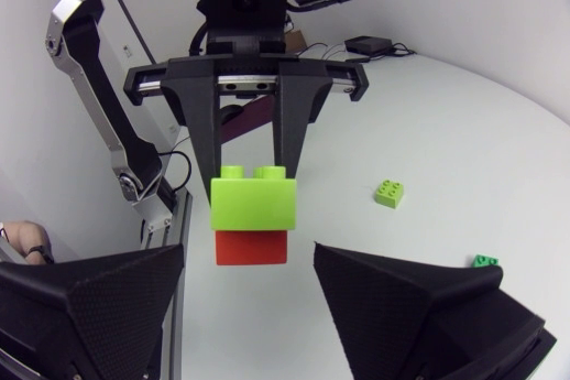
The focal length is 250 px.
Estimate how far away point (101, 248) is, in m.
1.391
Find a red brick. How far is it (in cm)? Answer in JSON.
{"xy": [250, 247], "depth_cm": 10.4}
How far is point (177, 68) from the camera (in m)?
0.131
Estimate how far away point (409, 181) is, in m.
0.324
